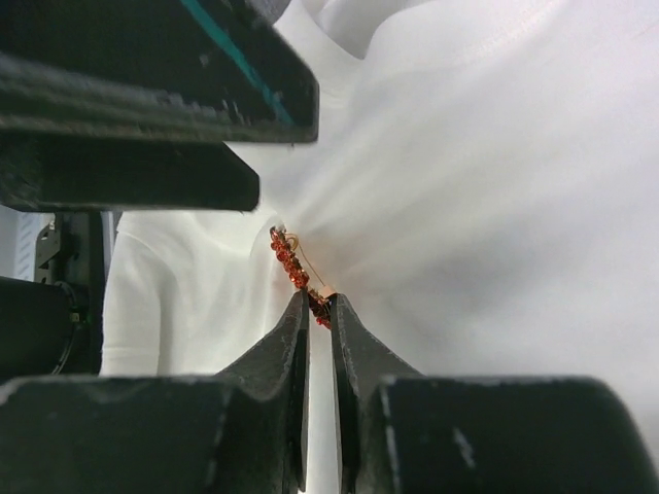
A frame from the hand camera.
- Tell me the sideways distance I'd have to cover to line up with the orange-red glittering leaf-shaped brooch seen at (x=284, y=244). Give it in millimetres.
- 15 millimetres to the left
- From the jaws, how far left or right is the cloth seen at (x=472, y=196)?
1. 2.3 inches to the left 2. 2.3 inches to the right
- 2
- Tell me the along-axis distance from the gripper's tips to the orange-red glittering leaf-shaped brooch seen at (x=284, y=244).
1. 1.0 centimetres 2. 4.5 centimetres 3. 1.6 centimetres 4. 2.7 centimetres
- 4
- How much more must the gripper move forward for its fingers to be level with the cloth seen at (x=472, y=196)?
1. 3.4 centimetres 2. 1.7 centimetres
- 1
